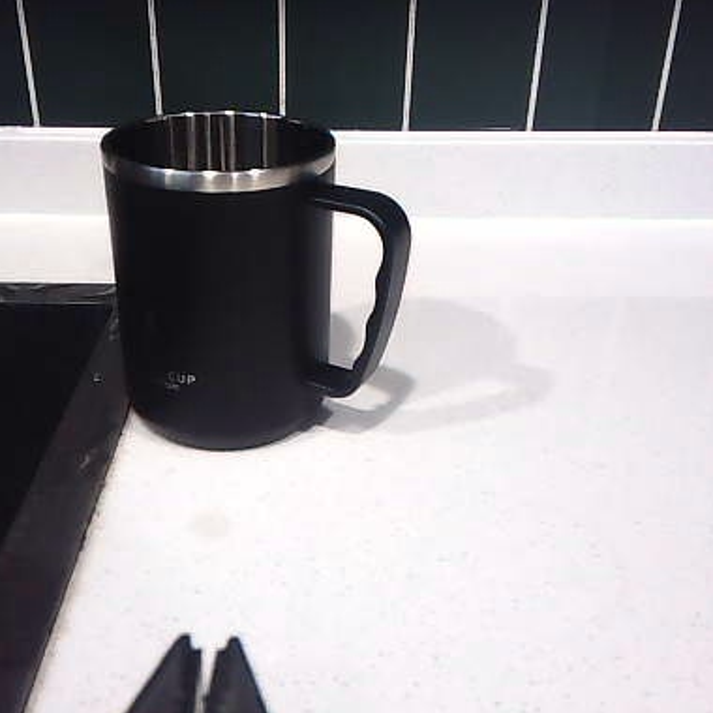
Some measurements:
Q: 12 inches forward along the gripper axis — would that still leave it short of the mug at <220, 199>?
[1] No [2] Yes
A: 1
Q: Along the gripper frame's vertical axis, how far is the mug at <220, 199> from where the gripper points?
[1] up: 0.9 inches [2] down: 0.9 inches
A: 2
